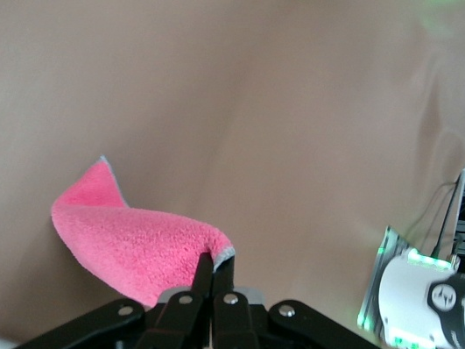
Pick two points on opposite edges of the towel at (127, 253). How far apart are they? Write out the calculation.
Actual size ≈ 4.9 cm
Edges: (109, 284), (154, 211)
Size in pixels = sqrt((154 - 109)^2 + (284 - 211)^2) = 86 px
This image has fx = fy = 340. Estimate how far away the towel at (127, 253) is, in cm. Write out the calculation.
Depth = focal length * actual size / size in pixels = 340 * 4.9 / 86 = 19.4 cm
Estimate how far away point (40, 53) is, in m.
0.368
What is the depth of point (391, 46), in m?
0.760
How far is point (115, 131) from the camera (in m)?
0.403
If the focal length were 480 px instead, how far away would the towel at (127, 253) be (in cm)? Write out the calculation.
Depth = focal length * actual size / size in pixels = 480 * 4.9 / 86 = 27.3 cm
